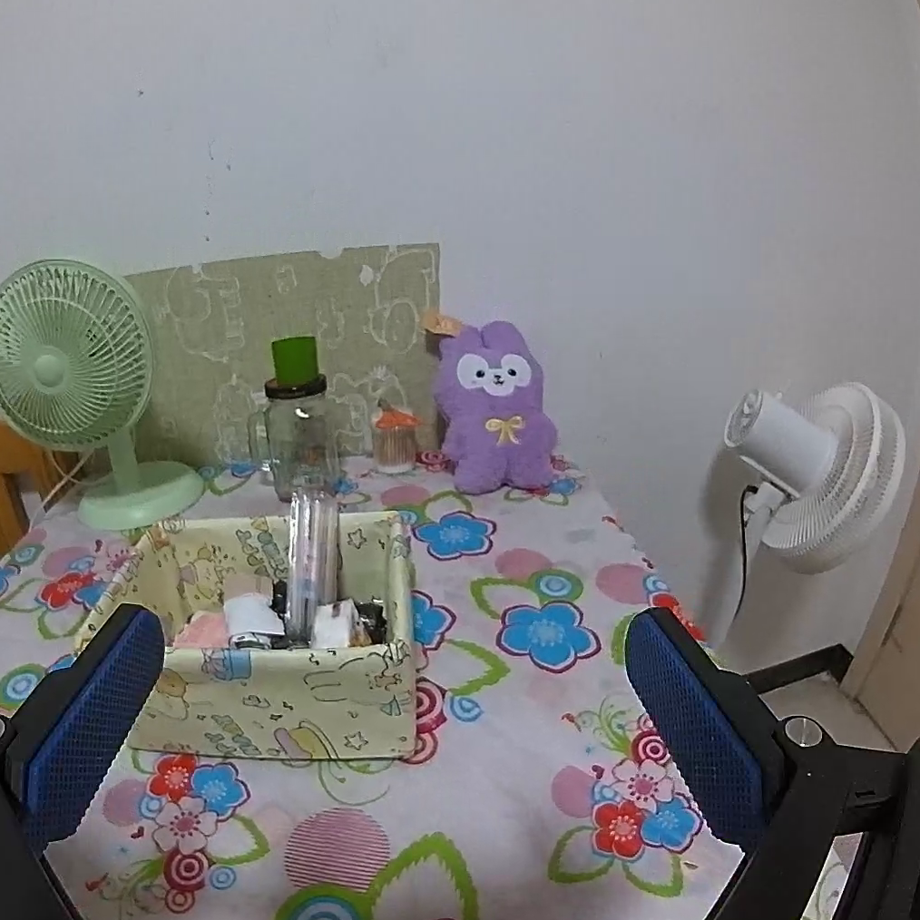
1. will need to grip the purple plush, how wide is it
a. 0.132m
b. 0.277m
a
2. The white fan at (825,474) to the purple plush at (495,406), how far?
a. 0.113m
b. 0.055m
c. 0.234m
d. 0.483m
d
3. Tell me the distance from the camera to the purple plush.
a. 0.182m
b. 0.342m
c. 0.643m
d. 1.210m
c
